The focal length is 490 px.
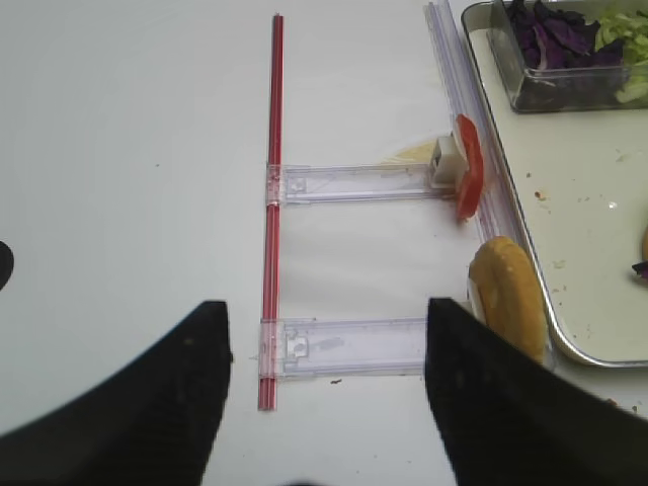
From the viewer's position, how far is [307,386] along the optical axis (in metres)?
0.319

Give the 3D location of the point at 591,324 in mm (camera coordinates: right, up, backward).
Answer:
(179, -70, -335)

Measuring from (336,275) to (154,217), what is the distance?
153 mm

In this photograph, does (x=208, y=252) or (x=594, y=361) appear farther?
(x=208, y=252)

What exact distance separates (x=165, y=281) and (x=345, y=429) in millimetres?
163

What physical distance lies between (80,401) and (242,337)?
0.268 metres

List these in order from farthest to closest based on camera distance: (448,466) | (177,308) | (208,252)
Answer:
1. (208,252)
2. (177,308)
3. (448,466)

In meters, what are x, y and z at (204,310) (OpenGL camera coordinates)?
(-0.027, -0.020, -0.110)

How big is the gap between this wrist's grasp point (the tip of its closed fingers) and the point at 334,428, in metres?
0.209

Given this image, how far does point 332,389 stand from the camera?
31.8 cm

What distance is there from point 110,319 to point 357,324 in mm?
171

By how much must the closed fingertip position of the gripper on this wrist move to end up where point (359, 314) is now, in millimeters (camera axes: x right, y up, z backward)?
(23, -38, -223)

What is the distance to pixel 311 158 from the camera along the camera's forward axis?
422 millimetres

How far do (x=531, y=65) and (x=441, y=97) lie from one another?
79 millimetres

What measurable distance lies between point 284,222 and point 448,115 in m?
0.181

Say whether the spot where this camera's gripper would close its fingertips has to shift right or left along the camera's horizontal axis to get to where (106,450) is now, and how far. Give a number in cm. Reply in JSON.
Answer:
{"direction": "left", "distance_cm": 2.7}

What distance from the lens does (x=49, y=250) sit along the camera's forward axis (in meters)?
0.378

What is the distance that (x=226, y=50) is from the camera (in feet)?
1.651

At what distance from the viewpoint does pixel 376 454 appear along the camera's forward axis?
297 mm

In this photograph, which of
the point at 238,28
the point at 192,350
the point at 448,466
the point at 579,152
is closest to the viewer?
the point at 192,350

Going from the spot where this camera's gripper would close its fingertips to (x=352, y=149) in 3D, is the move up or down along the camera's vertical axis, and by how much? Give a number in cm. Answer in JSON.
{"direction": "up", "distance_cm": 8.9}

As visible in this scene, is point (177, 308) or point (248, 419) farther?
point (177, 308)

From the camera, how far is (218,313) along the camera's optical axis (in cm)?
10.8

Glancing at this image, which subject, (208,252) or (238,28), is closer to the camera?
(208,252)

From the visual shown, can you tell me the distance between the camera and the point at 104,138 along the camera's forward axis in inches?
17.32

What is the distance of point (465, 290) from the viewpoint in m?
0.352

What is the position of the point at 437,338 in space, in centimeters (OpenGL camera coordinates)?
(2.4, -2.6, -10.8)
